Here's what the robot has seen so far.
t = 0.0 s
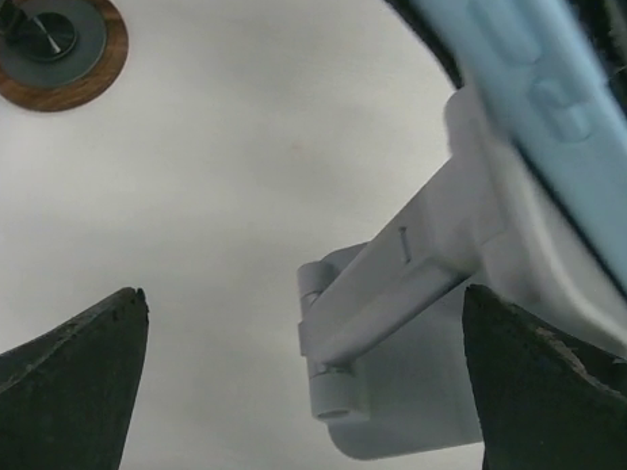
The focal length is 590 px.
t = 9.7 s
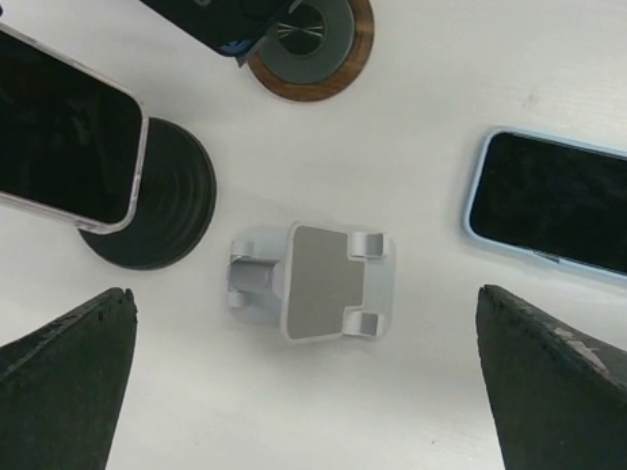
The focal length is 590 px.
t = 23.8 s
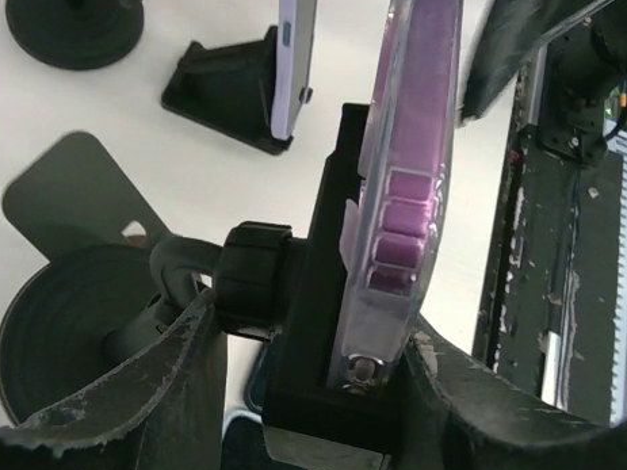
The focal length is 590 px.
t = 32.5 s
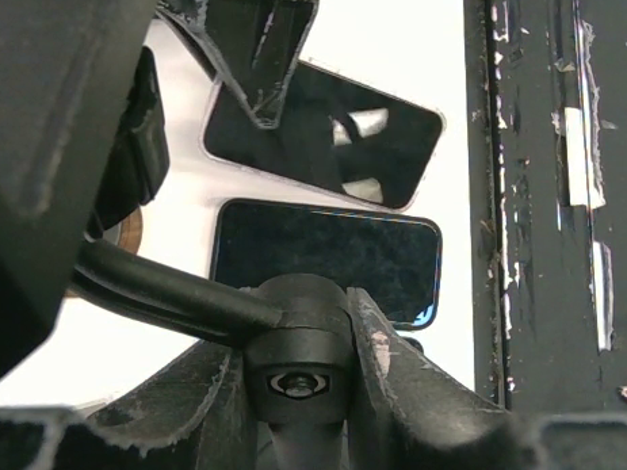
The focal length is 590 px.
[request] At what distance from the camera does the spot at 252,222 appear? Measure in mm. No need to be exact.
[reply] 392 millimeters
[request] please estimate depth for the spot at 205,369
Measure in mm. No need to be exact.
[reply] 93 millimeters
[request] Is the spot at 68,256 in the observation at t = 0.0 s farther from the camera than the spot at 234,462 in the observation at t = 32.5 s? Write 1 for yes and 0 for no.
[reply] 1
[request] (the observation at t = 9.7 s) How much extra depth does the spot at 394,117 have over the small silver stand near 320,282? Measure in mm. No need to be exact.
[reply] 66 millimeters
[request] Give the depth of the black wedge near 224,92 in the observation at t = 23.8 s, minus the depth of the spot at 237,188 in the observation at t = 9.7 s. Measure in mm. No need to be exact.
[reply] 81 millimeters
